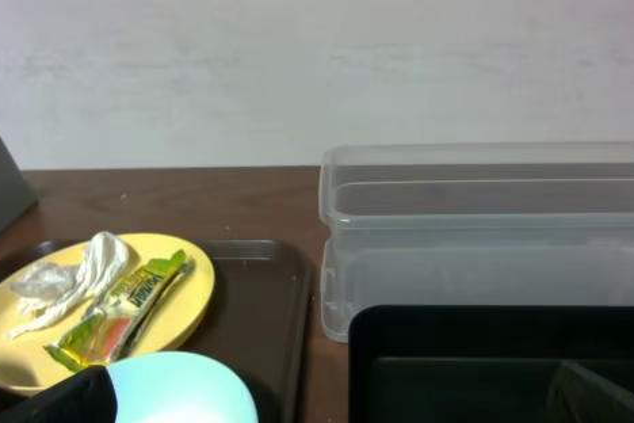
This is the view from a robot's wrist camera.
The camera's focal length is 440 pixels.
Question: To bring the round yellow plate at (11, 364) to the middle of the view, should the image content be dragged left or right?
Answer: Right.

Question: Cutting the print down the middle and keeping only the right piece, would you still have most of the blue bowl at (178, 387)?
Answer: No.

